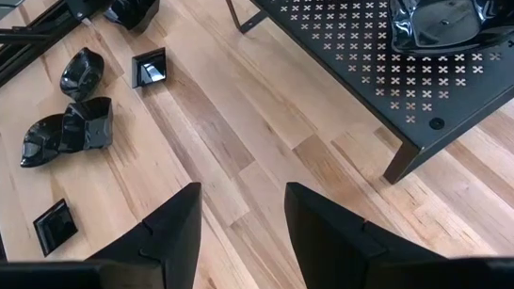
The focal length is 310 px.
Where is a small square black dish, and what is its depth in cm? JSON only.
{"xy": [55, 224], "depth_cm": 45.7}
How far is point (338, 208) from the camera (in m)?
0.082
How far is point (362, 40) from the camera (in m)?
0.272
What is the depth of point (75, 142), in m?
0.476
